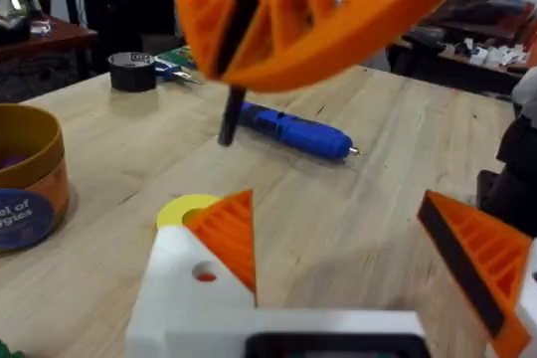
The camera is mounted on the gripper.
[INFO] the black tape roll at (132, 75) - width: 0.078 metres
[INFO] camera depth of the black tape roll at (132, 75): 0.660 metres
